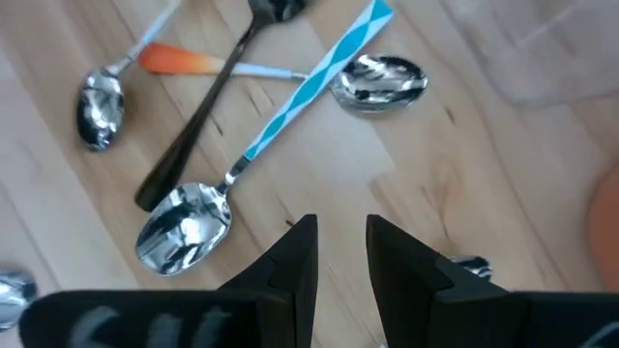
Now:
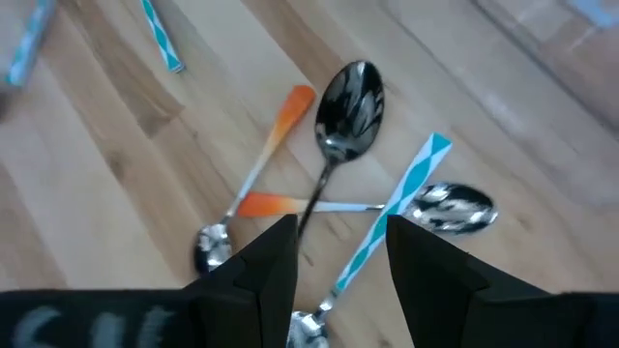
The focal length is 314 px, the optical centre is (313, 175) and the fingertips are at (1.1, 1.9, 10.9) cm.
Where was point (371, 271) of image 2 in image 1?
[285, 141]
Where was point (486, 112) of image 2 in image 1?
out of view
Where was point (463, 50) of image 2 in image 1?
out of view
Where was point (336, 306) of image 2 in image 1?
[241, 179]
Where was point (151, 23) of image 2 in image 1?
out of view
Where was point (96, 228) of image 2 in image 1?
out of view
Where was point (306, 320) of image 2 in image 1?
[207, 191]
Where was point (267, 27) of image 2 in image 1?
out of view
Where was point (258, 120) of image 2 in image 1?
out of view
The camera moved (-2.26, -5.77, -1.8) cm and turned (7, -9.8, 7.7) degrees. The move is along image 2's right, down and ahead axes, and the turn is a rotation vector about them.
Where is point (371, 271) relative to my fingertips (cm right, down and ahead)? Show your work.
In image 1: (285, 141)
Lens distortion: small
Corrected for the turn = (285, 141) rotated by (-7, 9.8, -7.7) degrees = (337, 180)
Parallax in y = 180 − 271 = -91 px
Pixels from centre = 180 − 175 = 5 px
Depth = (focal length × move down − pixels from centre × move ahead) / parallax = (314 × (-5.77) − 5 × (-1.8)) / (-91) = (-1811.78 − (-9)) / (-91) = -1802.78 / (-91) = 19.8 cm
Right of the camera = (x − centre x) × depth / focal length = (371 − 313) × 19.8 / 314 = 3.7 cm
Down from the camera = (y − centre y) × depth / focal length = (271 − 175) × 19.8 / 314 = 6.1 cm
From the fingertips = (right, down, depth) − fingertips = (3.7, 6.1, 19.8) − (1.1, 1.9, 10.9) = (2.6, 4.2, 8.9) cm
Is that point where the fingertips would close? no
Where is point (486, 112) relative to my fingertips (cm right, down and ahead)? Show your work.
In image 1: out of view, so can't triangulate
Estimated depth ≈ 20.3 cm
Right of the camera = (x − centre x) × depth / focal length = (486 − 313) × 20.3 / 314 = 11.2 cm
Down from the camera = (y − centre y) × depth / focal length = (112 − 175) × 20.3 / 314 = -4.1 cm
From the fingertips = (right, down, depth) − fingertips = (11.2, -4.1, 20.3) − (1.1, 1.9, 10.9) = (10.1, -6.0, 9.4) cm
Is that point where the fingertips would close? no
